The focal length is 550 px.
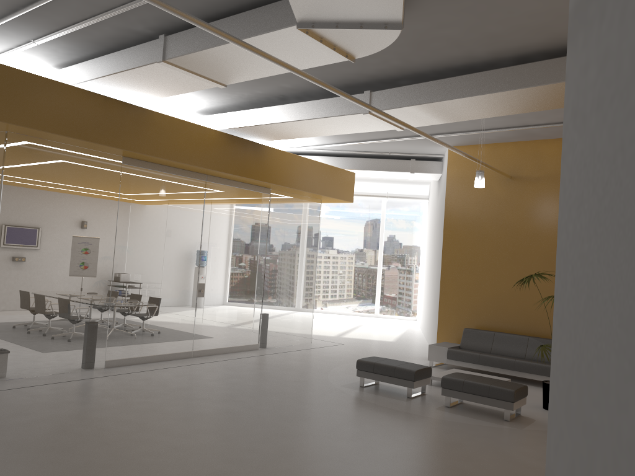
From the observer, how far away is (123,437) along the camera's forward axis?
542cm

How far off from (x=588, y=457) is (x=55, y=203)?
7244 millimetres

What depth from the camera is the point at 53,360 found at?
7.79 metres

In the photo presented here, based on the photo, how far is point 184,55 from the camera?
20.7 feet

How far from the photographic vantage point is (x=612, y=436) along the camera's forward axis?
2.59 meters

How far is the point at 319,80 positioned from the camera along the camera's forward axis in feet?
19.4

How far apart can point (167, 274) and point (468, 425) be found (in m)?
5.37

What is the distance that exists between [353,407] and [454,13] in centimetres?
485

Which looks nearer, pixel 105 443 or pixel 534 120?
pixel 105 443

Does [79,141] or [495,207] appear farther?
[495,207]

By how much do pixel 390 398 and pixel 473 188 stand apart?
210 inches

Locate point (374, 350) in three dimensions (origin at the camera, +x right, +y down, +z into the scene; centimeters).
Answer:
(125, 247, 1208)

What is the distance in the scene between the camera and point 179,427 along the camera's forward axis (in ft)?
19.1

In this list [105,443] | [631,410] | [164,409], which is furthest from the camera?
[164,409]

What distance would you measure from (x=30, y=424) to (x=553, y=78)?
22.2 feet

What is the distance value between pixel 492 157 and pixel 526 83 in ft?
15.8

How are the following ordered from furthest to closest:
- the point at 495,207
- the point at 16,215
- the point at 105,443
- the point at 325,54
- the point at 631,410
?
the point at 495,207 → the point at 16,215 → the point at 325,54 → the point at 105,443 → the point at 631,410

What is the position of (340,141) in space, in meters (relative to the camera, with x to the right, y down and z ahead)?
(0.50, -2.10, 11.91)

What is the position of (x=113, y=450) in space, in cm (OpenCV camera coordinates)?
(-187, 195, 505)

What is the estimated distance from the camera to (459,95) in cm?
697

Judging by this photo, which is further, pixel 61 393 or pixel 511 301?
pixel 511 301

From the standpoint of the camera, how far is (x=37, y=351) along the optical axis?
7608 mm

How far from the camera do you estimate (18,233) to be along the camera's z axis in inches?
290
